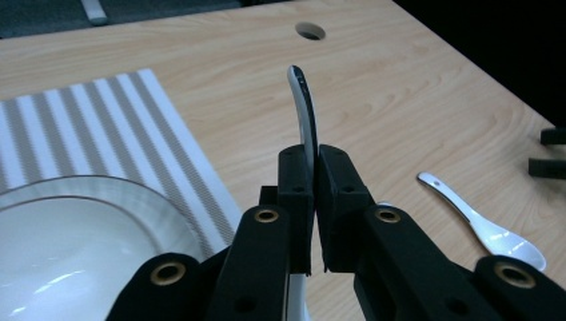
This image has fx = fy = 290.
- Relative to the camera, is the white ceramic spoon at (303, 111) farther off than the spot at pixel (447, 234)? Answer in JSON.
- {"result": false}
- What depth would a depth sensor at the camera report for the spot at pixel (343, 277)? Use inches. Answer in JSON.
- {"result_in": 9.6}
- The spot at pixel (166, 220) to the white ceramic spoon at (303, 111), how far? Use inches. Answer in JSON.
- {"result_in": 6.2}
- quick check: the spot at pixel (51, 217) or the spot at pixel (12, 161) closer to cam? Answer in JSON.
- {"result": "spot at pixel (51, 217)"}
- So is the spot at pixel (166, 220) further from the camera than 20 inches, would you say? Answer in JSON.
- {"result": false}
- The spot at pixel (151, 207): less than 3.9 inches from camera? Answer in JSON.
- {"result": false}
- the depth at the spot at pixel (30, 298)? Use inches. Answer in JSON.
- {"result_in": 7.3}
